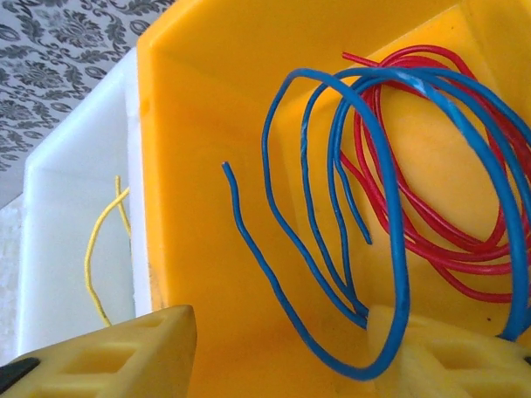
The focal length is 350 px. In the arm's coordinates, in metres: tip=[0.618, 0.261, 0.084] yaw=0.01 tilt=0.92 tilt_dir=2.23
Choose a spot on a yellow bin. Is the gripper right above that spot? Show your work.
Yellow bin: pixel (210, 84)
Where the gripper would land: (373, 305)
Offset right in the image: about -0.043 m
Offset up in the image: about 0.092 m
Image right, in the arm's axes = (cos(yaw), sin(yaw)) = (cos(0.01), sin(0.01)) = (1.000, 0.010)
Image up, in the arm's axes = (-sin(yaw), cos(yaw)) = (-0.010, 1.000)
Move = offset right * image right + offset up * image up = -0.043 * (1.000, 0.010) + 0.092 * (-0.010, 1.000) = (-0.044, 0.092) m
New position = tip + move = (0.618, 0.261) + (-0.044, 0.092) = (0.574, 0.353) m
Length of the move = sqrt((-0.044)^2 + 0.092^2) = 0.102 m
Lined up (within 0.02 m)? 0.102 >= 0.02, so no
